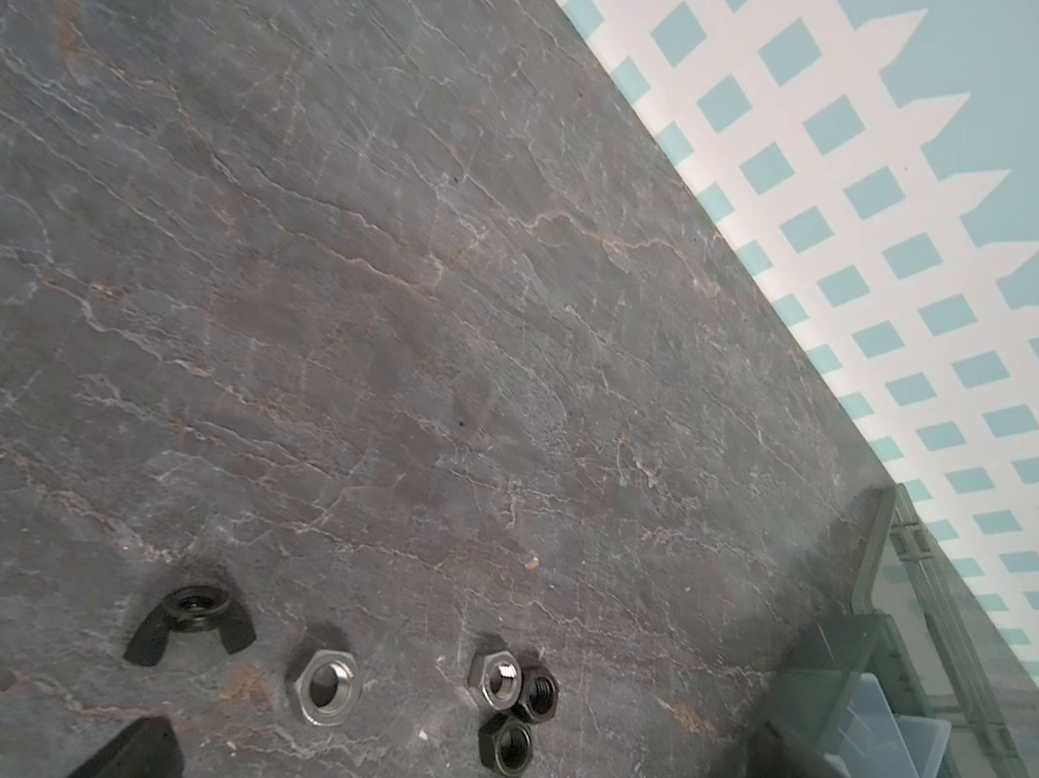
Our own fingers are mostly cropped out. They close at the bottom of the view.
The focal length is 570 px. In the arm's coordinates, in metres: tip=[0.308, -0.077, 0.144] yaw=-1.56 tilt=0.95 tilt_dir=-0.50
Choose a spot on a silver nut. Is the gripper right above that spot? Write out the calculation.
Silver nut: pixel (326, 686)
Where the gripper would land: (238, 693)
Offset right in the image ~ 0.031 m
Offset up in the image ~ 0.001 m
Image right, in the arm's axes = (cos(yaw), sin(yaw)) = (cos(-1.56), sin(-1.56)) = (0.011, -1.000)
Image up, in the arm's axes = (-sin(yaw), cos(yaw)) = (1.000, 0.011)
Move = offset right * image right + offset up * image up = 0.031 * (0.011, -1.000) + 0.001 * (1.000, 0.011) = (0.001, -0.031) m
Target = tip + move = (0.308, -0.077) + (0.001, -0.031) = (0.309, -0.108) m
Length of the move = sqrt(0.001**2 + (-0.031)**2) = 0.031 m
Lined up (within 0.02 m)? 0.031 >= 0.02, so no
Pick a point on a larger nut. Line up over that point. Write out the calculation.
Larger nut: pixel (497, 675)
Where the gripper would land: (238, 693)
Offset right in the image ~ 0.110 m
Offset up in the image ~ 0.002 m
Image right, in the arm's axes = (cos(yaw), sin(yaw)) = (cos(-1.56), sin(-1.56)) = (0.011, -1.000)
Image up, in the arm's axes = (-sin(yaw), cos(yaw)) = (1.000, 0.011)
Move = offset right * image right + offset up * image up = 0.110 * (0.011, -1.000) + 0.002 * (1.000, 0.011) = (0.003, -0.110) m
Target = tip + move = (0.308, -0.077) + (0.003, -0.110) = (0.311, -0.187) m
Length of the move = sqrt(0.003**2 + (-0.110)**2) = 0.110 m
Lined up before moving (within 0.02 m)? 0.110 >= 0.02, so no
